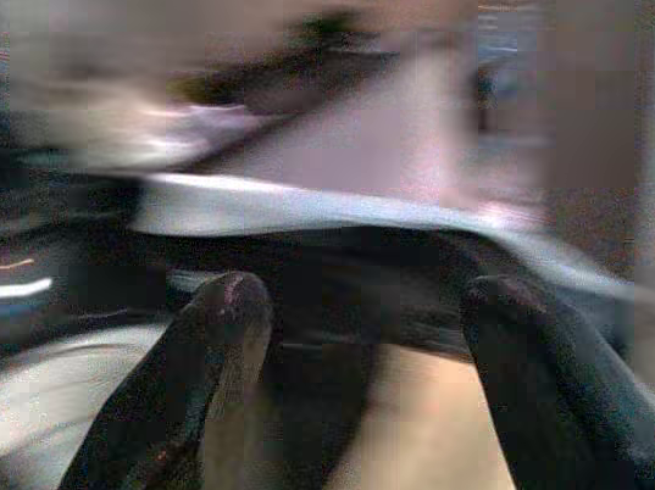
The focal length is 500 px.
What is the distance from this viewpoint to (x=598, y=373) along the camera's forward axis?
65mm

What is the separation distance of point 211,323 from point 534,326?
0.160 feet

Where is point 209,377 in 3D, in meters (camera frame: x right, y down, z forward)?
(-0.016, 0.018, 0.067)

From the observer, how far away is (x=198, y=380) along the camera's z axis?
0.066 m

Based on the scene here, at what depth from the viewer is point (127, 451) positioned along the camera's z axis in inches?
2.31

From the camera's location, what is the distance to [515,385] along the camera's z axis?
0.077 metres

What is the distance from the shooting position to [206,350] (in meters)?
0.071

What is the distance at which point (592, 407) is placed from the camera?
0.062 meters

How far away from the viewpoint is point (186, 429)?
61 mm

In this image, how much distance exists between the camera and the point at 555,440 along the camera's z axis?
0.219ft

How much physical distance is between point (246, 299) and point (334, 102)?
0.851 metres

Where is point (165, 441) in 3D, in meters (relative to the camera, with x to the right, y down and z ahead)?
(-0.019, 0.024, 0.059)

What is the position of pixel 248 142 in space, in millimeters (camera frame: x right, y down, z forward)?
(-132, -172, 832)

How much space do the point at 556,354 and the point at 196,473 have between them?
0.167 feet

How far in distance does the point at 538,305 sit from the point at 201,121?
2.839 feet

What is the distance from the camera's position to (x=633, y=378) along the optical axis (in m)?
0.065
